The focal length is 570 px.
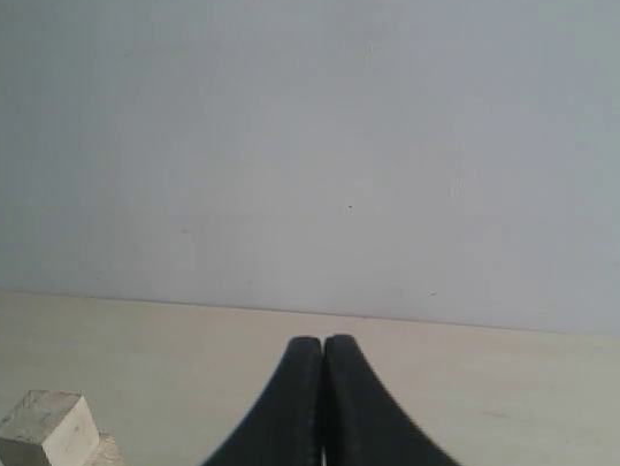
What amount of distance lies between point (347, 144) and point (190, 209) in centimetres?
23.9

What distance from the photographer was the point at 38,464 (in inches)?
13.36

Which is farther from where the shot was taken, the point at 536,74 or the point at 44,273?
the point at 44,273

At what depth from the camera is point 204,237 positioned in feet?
2.481

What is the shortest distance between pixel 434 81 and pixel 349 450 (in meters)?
0.529

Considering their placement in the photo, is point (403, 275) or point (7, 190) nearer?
point (403, 275)

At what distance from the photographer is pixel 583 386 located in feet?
1.938

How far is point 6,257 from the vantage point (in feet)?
2.955

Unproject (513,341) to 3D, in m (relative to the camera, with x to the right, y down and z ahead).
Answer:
(0.236, 0.125, 0.661)

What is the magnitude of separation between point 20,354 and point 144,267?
0.195 metres

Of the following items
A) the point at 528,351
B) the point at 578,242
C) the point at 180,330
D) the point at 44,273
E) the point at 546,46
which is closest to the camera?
the point at 546,46

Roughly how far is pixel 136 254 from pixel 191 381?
22.1 cm

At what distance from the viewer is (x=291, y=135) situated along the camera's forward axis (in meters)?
0.638

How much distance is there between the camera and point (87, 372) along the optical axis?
2.386 ft

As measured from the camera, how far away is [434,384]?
621 mm

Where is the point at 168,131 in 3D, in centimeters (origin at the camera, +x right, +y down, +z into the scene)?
(-17.1, -12.3, 68.7)

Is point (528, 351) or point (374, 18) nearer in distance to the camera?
point (374, 18)

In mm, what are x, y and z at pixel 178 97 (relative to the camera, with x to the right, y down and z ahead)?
(-152, -158, 658)

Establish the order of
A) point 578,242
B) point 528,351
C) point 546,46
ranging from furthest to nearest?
point 528,351 > point 578,242 > point 546,46

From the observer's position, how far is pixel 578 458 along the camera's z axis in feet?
1.706

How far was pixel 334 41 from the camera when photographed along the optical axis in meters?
0.571

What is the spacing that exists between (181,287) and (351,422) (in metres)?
0.760

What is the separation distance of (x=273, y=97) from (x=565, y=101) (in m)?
0.296
